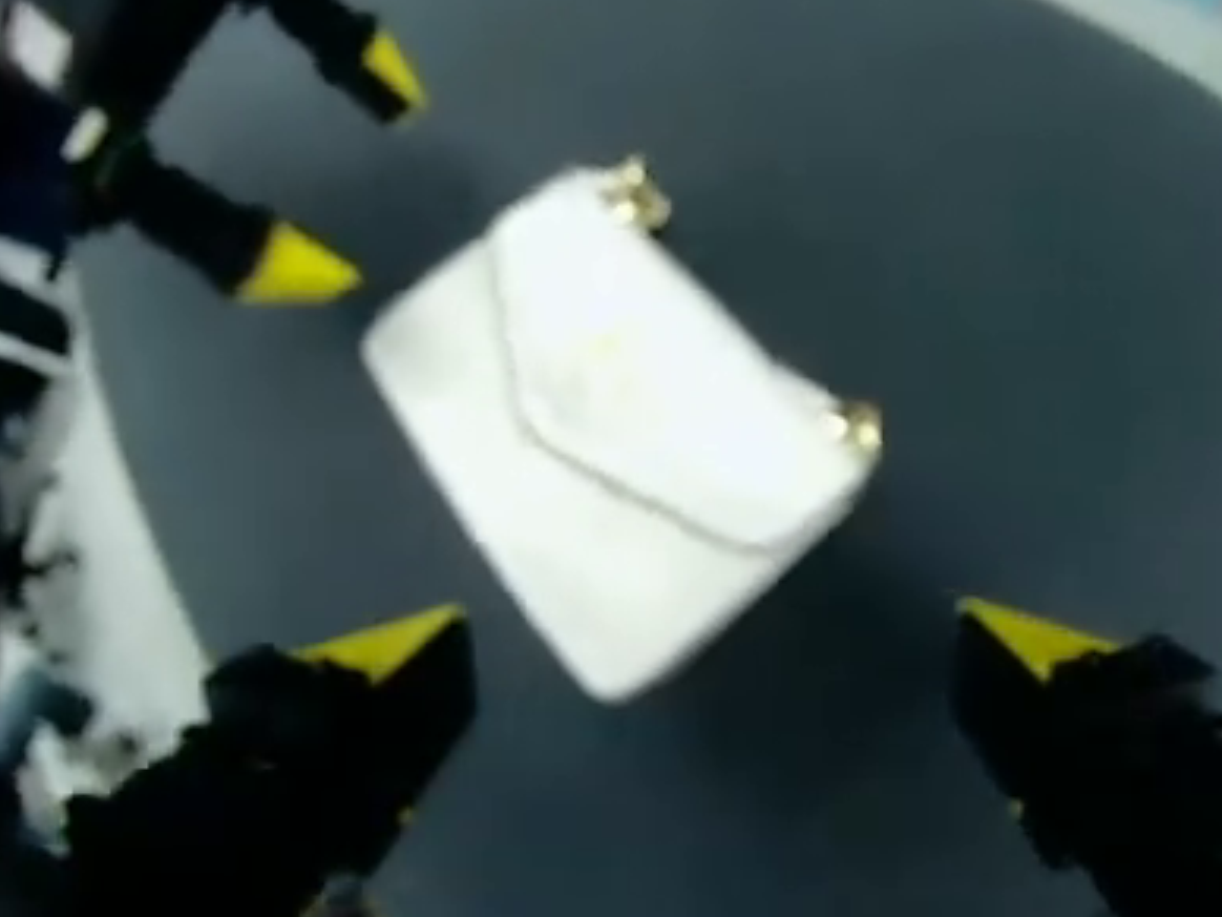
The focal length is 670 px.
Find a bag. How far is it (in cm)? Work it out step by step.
Position in the image: (618, 417)
Edges: (474, 544), (726, 310)
Apparent size = sqrt((726 - 474)^2 + (544 - 310)^2) = 344 px
Physical size: about 13.9 cm
Depth = focal length * physical size / apparent size = 670 * 13.9 / 344 = 27.1 cm
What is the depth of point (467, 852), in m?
0.258
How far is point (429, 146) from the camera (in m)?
0.414
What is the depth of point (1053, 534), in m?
0.260
